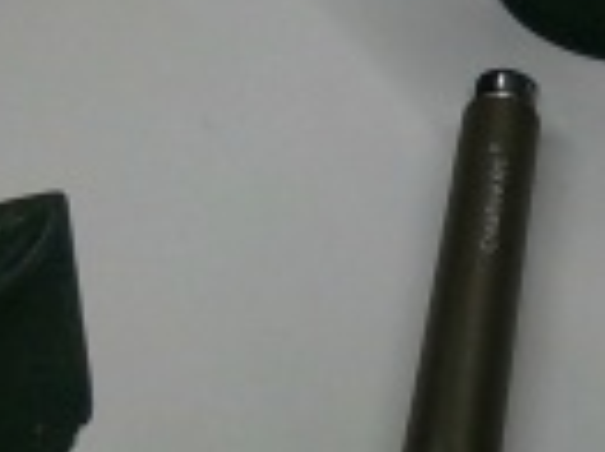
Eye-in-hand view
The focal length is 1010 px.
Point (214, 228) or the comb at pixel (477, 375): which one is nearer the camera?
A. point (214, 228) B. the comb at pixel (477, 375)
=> B. the comb at pixel (477, 375)
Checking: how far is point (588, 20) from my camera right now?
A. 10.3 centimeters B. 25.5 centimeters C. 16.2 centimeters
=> B. 25.5 centimeters
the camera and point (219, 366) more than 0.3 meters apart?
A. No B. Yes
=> A. No
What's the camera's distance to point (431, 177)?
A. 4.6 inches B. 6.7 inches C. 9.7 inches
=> C. 9.7 inches
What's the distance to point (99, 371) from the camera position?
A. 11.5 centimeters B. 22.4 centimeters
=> B. 22.4 centimeters
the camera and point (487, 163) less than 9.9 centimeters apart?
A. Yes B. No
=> B. No
